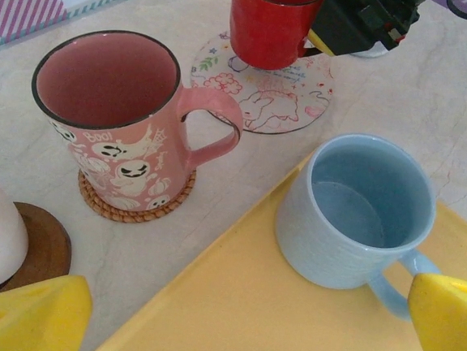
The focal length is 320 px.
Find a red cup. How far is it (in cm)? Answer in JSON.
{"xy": [273, 8], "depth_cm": 26.8}
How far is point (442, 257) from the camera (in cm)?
28.4
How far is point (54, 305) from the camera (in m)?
0.08
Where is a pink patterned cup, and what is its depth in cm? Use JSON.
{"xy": [109, 92], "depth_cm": 24.2}
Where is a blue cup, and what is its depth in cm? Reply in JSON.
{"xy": [357, 212], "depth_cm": 29.2}
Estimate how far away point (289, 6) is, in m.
0.27
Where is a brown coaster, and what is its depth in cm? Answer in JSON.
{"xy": [99, 205], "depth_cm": 27.7}
